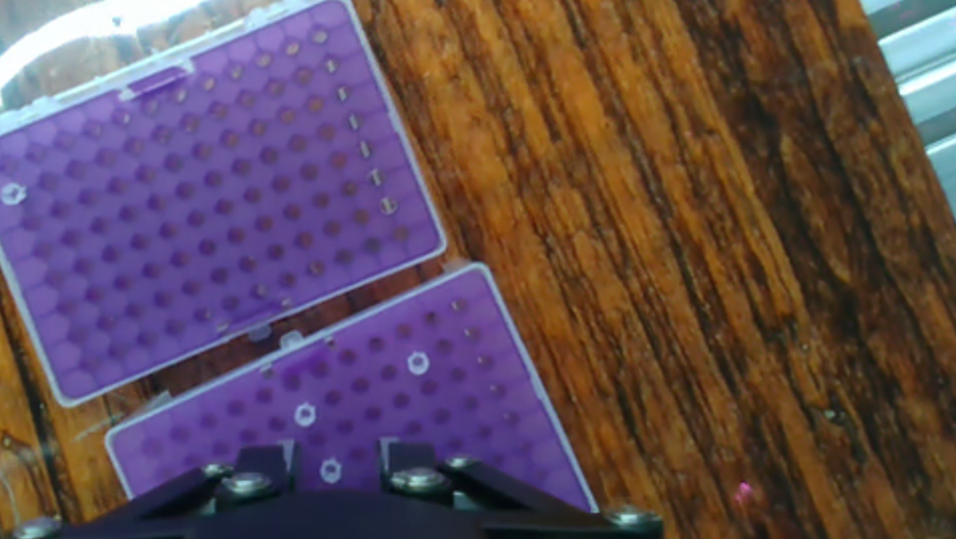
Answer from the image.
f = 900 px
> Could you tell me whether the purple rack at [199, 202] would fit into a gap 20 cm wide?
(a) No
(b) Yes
(b) Yes
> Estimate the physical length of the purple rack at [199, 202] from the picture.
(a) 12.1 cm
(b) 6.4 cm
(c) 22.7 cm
(a) 12.1 cm
